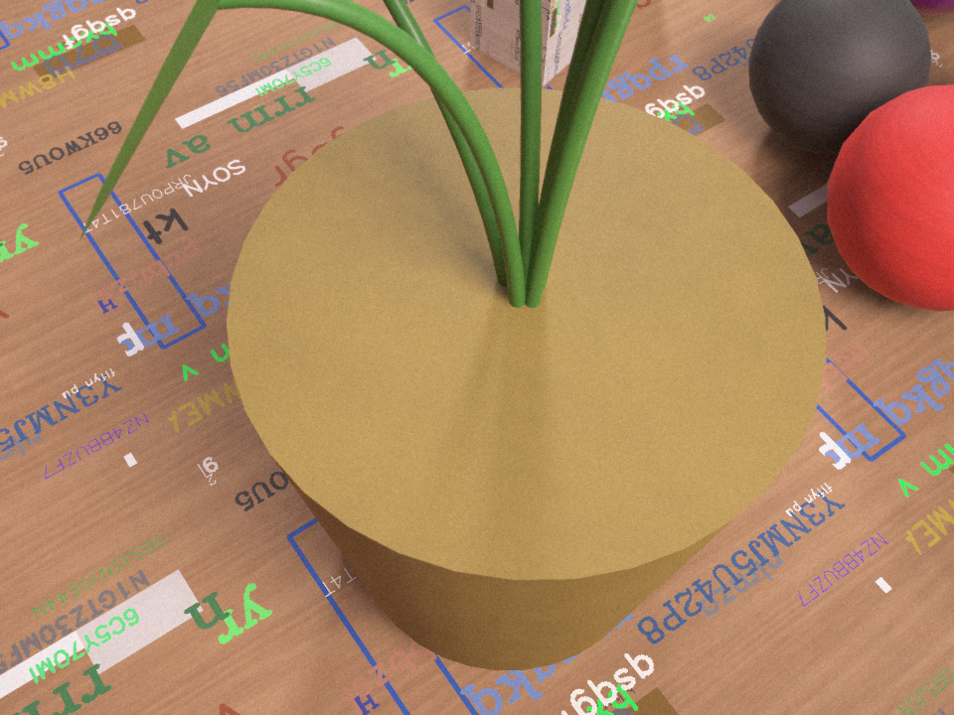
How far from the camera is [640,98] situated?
473 millimetres

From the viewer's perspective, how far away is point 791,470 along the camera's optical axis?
381 millimetres

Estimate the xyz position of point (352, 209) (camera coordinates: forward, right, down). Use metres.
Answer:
(0.277, -0.030, -0.036)

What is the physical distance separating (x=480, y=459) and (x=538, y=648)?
3.48 inches

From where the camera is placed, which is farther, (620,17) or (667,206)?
(667,206)

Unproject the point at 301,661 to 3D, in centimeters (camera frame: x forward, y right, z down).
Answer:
(34.2, -5.3, 9.1)

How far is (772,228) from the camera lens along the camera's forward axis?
10.90 inches

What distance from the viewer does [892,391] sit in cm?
39.8

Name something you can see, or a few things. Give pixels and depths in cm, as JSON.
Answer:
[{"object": "ball", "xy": [835, 66], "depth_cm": 40.7}]

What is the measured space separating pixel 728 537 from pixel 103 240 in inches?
9.83

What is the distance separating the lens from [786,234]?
27.6 centimetres

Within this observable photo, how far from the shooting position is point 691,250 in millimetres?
273

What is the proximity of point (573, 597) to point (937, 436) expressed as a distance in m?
0.199

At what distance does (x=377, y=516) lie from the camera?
0.766 feet

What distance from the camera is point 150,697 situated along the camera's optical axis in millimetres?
335

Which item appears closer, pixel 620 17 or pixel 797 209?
pixel 620 17

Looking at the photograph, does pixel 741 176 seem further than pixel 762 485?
Yes

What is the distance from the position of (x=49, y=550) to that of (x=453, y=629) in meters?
0.146
